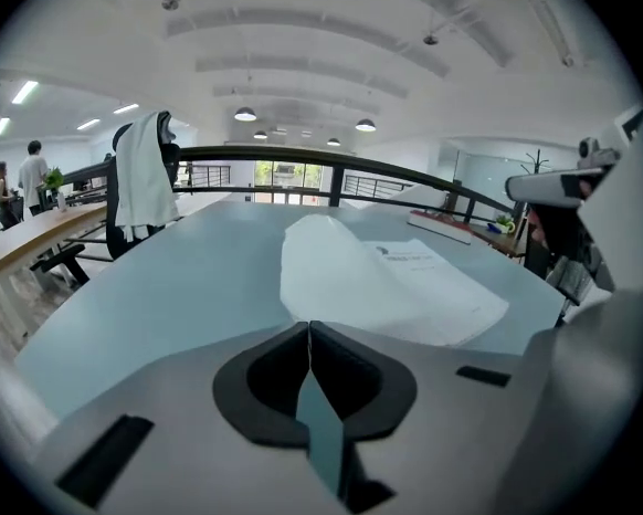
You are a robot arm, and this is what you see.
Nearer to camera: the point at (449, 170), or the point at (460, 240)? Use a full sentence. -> In the comparison between the point at (449, 170) and the point at (460, 240), the closer to the camera is the point at (460, 240).
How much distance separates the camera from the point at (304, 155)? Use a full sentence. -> In this image, the depth of the point at (304, 155) is roughly 76.2cm.
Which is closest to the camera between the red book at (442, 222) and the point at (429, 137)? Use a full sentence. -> For the red book at (442, 222) versus the point at (429, 137), closer to the camera is the red book at (442, 222).
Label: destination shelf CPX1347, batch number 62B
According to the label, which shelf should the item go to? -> The item should go to shelf CPX1347.
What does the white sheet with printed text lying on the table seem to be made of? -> It seems to be made of paper.
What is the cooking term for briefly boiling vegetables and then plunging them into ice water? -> Blanching
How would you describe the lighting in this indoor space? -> Bright and fairly even
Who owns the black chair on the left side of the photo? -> The photo can't show who owns the chair, so I can't tell.
